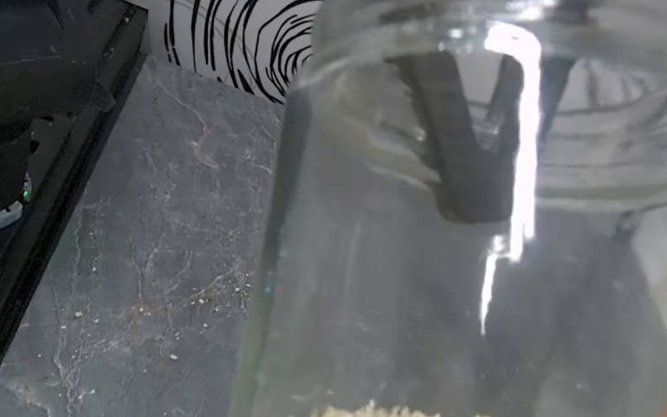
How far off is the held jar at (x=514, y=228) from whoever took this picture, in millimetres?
62 millimetres
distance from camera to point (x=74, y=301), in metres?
0.386 metres
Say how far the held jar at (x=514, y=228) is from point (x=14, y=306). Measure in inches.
14.9 inches
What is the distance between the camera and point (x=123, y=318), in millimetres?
388 millimetres
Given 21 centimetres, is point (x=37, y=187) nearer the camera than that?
No
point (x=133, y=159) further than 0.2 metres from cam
Yes
